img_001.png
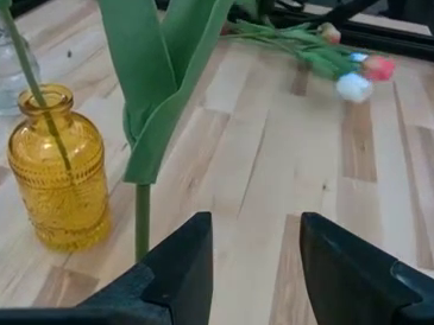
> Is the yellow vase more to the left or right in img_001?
Left
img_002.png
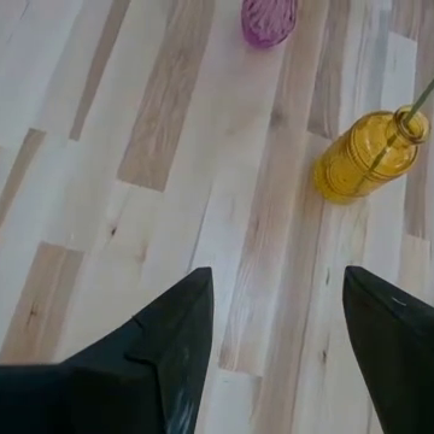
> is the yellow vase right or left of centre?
Right
